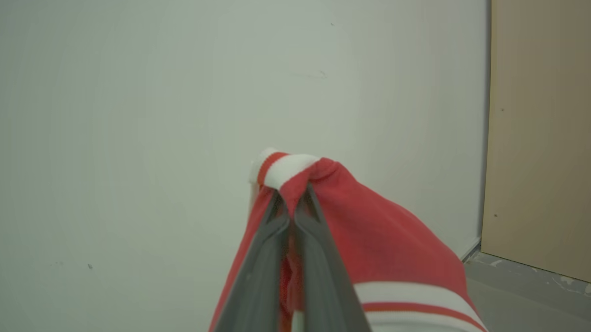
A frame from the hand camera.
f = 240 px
Prompt: In this picture, how far from the camera is the surface at column 459, row 83?
Response: 0.929 meters

Prompt: Which object has the greater depth, the surface at column 168, row 275 or the surface at column 343, row 68?
Response: the surface at column 343, row 68

Prompt: How far away from the viewer does the surface at column 141, row 235 sit?
Response: 0.346 meters

Prompt: Camera-to-surface at column 144, row 238 range?
Response: 0.348 meters

Prompt: the depth at the surface at column 25, row 183?
Response: 0.272 meters

Prompt: Could you estimate how far the surface at column 38, row 92 is from the camera?
Response: 0.281 meters

Prompt: I want to know how far the surface at column 168, row 275 is from the surface at column 141, row 235.
Response: 0.080 meters

